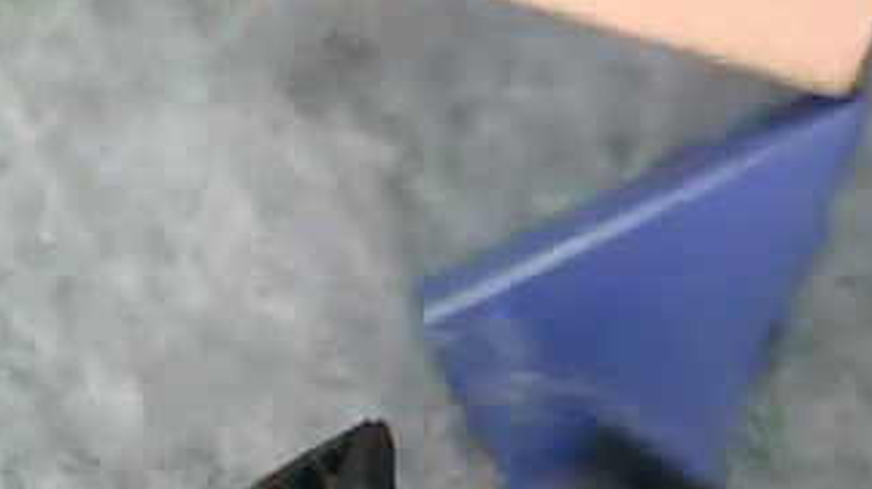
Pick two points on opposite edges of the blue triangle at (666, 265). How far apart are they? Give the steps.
True span ≈ 2.7 cm
Edge pixels: (626, 183), (739, 414)
Apparent span = √((739 - 626)² + (414 - 183)²) = 257 px
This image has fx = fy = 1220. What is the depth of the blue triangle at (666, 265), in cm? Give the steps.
Distance from the camera = focal length · true span / apparent span = 1220 · 2.7 / 257 = 12.8 cm
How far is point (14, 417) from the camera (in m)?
0.134
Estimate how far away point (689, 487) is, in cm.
11.5
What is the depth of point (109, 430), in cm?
13.5
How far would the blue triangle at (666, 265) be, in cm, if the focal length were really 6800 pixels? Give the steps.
Distance from the camera = focal length · true span / apparent span = 6800 · 2.7 / 257 = 71.4 cm
